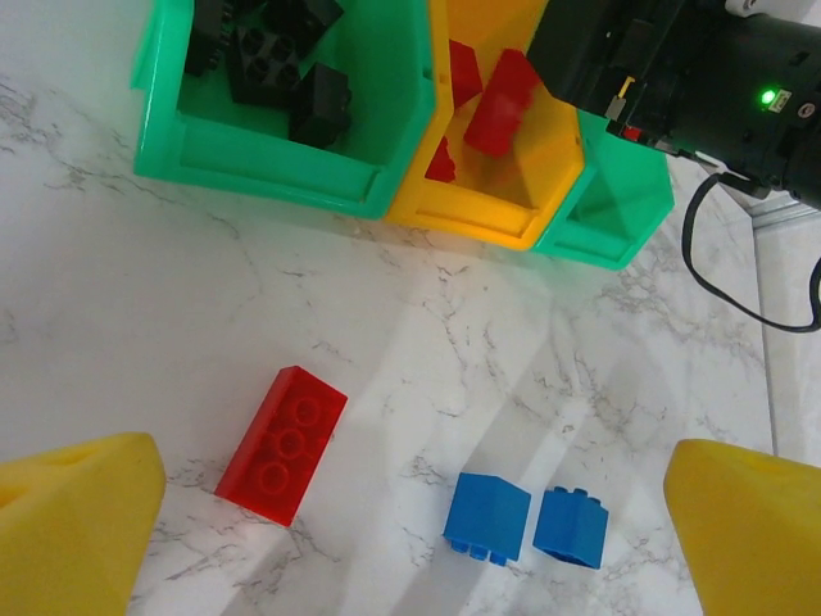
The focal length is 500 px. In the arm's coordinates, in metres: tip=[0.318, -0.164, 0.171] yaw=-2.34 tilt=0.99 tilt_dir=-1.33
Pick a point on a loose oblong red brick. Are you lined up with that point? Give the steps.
Loose oblong red brick: at (284, 443)
Spot straight below the gripper: (180, 448)
Error right in the picture ≈ 0.039 m
Error up in the picture ≈ 0.003 m
Picture right, in the arm's axes = (cos(yaw), sin(yaw)) = (cos(-2.34), sin(-2.34)) = (-0.696, -0.718)
Picture up, in the arm's axes = (-sin(yaw), cos(yaw)) = (0.718, -0.696)
Move = error right × picture right + error up × picture up = 0.039 × (-0.696, -0.718) + 0.003 × (0.718, -0.696) = (-0.025, -0.030) m
Target = tip + move = (0.318, -0.164) + (-0.025, -0.030) = (0.293, -0.194) m
Distance to move = √((-0.025)² + (-0.030)²) = 0.039 m
Lined up (within 0.02 m)? 0.039 ≥ 0.02, so no
